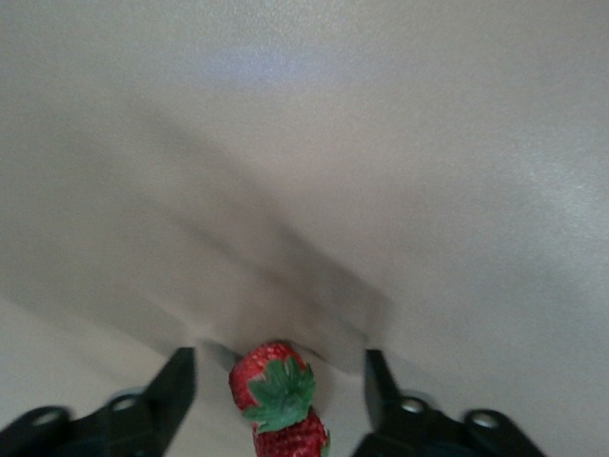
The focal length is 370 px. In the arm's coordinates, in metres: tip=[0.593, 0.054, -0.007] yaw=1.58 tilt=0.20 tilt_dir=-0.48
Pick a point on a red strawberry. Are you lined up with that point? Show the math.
Red strawberry: pixel (305, 438)
Where the gripper would land: (282, 364)
Gap right in the image ≈ 0.013 m
Gap up in the image ≈ -0.018 m
Image right, in the arm's axes = (cos(yaw), sin(yaw)) = (cos(1.58), sin(1.58)) = (-0.009, 1.000)
Image up, in the arm's axes = (-sin(yaw), cos(yaw)) = (-1.000, -0.009)
Move = gap right × image right + gap up × image up = 0.013 × (-0.009, 1.000) + (-0.018) × (-1.000, -0.009) = (0.018, 0.013) m
Goal = tip + move = (0.593, 0.054) + (0.018, 0.013) = (0.611, 0.067) m
Length of the move = √(0.018² + 0.013²) = 0.022 m
Lined up (within 0.02 m)? 0.022 ≥ 0.02, so no
